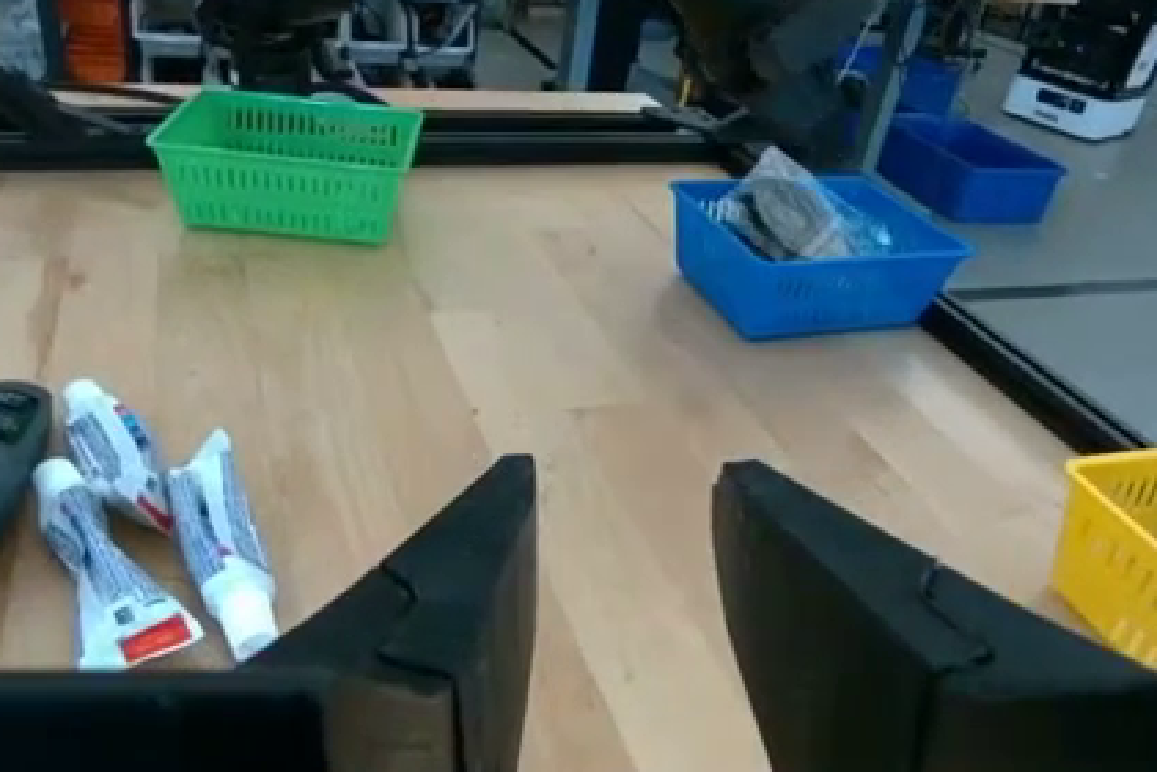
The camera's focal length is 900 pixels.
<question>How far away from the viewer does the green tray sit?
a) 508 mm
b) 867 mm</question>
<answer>a) 508 mm</answer>
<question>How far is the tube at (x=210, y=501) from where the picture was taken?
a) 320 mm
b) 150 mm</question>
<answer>a) 320 mm</answer>
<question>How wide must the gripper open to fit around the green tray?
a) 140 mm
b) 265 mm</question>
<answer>a) 140 mm</answer>
